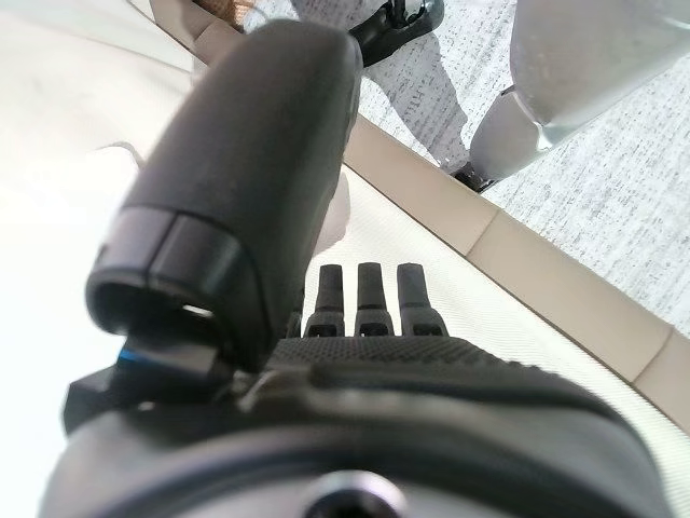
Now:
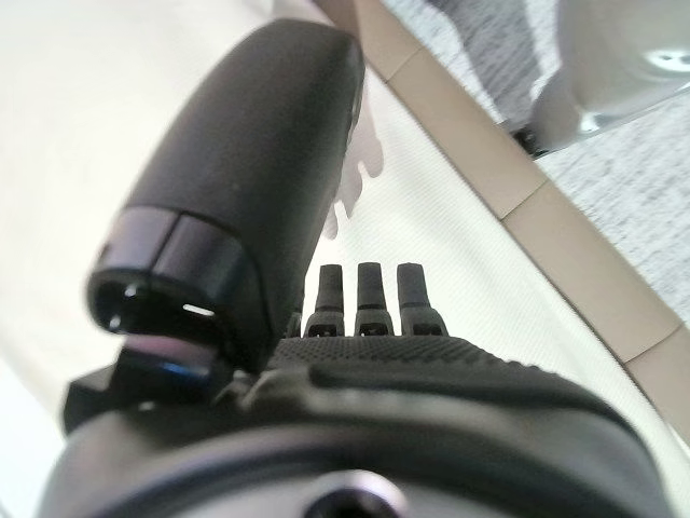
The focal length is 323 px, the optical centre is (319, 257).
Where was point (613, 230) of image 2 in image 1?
[571, 248]
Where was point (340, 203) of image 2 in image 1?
hidden
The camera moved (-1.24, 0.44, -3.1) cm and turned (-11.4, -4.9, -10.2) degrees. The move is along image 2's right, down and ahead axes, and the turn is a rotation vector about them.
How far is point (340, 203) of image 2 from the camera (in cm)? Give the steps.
Match in image 1: hidden, so can't triangulate
Depth ≈ 37.4 cm
